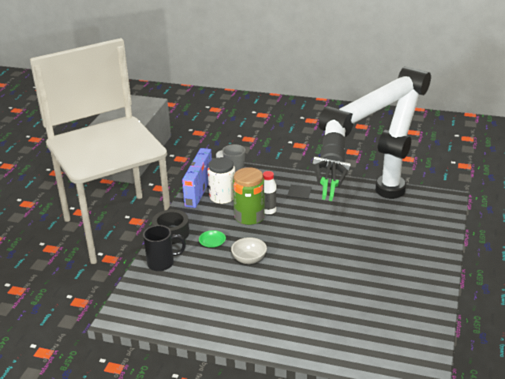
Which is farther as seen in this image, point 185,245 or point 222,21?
point 222,21

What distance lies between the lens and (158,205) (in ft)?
12.358

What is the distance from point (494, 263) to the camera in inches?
131.04

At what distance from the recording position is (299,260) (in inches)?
80.04

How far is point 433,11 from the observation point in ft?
13.865

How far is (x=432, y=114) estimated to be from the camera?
176.89 inches

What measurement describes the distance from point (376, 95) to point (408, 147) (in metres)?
0.195

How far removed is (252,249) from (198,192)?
299mm

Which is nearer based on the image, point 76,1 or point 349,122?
point 349,122

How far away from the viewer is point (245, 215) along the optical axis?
2150 millimetres

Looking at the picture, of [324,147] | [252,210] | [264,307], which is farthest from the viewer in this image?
[252,210]

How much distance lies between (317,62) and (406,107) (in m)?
2.475

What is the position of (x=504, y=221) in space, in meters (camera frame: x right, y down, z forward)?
(1.204, 0.153, 3.585)

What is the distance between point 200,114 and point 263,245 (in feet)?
8.566

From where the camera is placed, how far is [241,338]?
1.795 m

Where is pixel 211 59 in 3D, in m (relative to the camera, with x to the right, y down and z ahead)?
(-0.258, -0.825, 4.771)

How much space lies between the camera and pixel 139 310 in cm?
188.4

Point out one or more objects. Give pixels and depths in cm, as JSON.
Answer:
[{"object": "box", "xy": [196, 178], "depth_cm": 223.1}]
